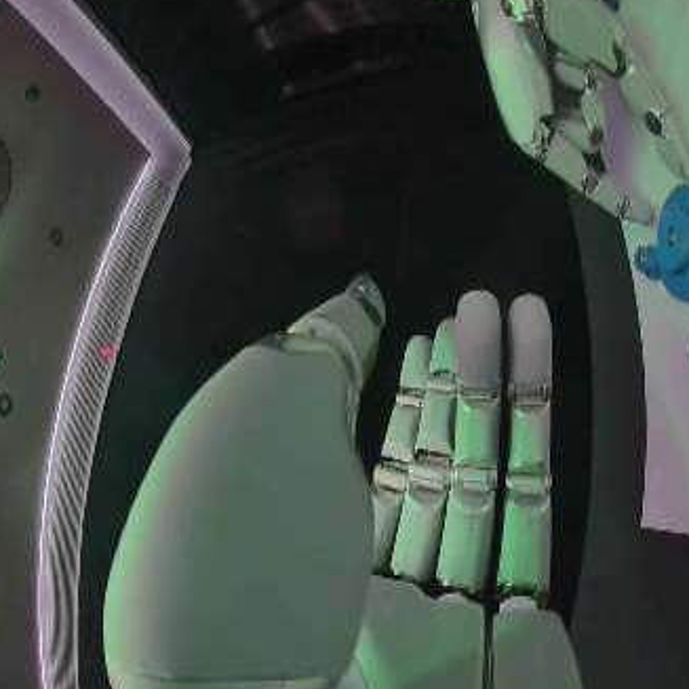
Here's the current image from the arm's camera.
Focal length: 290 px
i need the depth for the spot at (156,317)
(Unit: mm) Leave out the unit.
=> 1122
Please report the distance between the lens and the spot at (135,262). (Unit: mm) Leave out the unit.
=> 1306
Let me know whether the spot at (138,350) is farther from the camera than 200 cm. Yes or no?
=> No.
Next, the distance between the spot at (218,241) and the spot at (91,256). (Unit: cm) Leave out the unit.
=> 83.3
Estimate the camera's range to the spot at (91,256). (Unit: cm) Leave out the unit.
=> 115.1
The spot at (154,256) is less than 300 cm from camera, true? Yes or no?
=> Yes.
